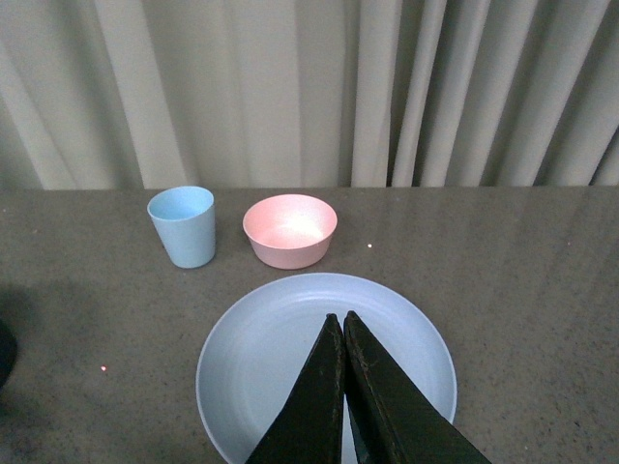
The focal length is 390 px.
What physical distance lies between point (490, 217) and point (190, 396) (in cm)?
47.7

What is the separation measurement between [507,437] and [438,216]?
0.333 m

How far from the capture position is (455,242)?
526 mm

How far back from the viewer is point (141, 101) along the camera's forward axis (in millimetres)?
549

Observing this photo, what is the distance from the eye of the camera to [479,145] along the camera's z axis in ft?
1.998

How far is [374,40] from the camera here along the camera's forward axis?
49.3 centimetres

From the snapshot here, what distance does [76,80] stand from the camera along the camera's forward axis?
1.787ft

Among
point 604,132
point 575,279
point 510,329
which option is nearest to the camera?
point 510,329

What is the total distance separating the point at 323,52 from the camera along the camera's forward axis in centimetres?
52.0

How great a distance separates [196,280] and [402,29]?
16.49 inches

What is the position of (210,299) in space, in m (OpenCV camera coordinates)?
(-0.113, 0.071, 0.439)

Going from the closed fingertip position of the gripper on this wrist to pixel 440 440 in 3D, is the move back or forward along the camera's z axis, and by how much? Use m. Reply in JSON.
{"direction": "back", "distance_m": 0.041}

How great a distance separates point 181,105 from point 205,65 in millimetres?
71

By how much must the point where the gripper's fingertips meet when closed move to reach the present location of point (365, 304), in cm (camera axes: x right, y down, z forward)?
(5.1, 5.0, 31.2)

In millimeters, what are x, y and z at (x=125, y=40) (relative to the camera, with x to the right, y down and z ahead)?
(-241, -257, 498)

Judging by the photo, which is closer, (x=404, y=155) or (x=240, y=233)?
(x=240, y=233)

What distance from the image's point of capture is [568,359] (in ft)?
1.217

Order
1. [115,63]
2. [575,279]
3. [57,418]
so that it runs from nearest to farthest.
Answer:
1. [57,418]
2. [575,279]
3. [115,63]

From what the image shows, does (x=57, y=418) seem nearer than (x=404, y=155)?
Yes

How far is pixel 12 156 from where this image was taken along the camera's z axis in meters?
0.634

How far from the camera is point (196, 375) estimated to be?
12.81 inches

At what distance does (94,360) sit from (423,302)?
347mm

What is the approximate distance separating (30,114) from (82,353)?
393mm

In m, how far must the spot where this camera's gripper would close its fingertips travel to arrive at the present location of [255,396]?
0.269

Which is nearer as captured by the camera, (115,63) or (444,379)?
(444,379)

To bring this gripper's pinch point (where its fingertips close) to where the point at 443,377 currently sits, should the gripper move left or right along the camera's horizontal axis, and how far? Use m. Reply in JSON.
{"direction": "right", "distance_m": 0.107}

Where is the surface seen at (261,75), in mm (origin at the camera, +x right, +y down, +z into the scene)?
(-66, -220, 524)
